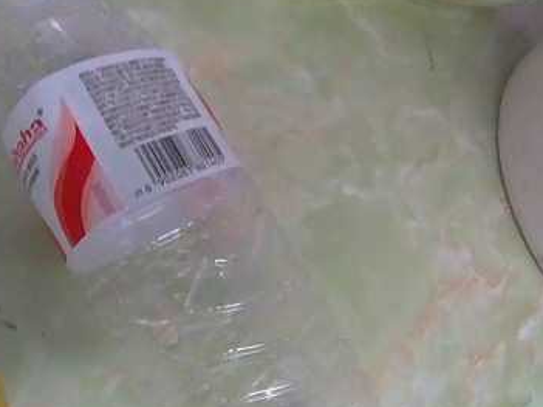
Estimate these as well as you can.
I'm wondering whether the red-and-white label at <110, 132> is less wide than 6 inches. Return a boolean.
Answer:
true
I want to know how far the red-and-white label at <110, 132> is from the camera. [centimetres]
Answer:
around 18.1 centimetres
